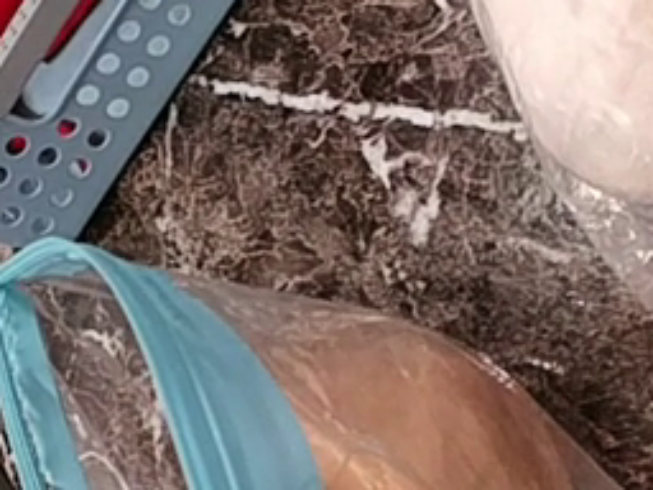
- Estimate the distance that separates the spot at 116,432 and the spot at 131,169. Give it in cm.
= 11.6
- Estimate the distance that separates the spot at 585,49 and the spot at 628,197. Give it in cm.
= 3.2
- Estimate the distance that separates the spot at 562,399 and the spot at 587,264. Give it in cm.
= 3.6
- So which is further, the spot at 628,197 or the spot at 587,264?
= spot at 587,264
- Could you check if the spot at 562,399 is closer to the camera than 30 cm?
= Yes.
